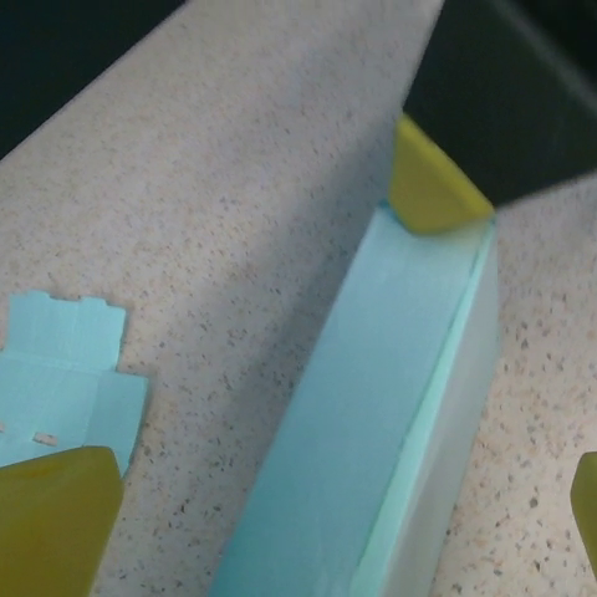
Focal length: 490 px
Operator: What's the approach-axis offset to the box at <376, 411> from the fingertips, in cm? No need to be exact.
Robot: Roughly 3 cm ahead of the tips.
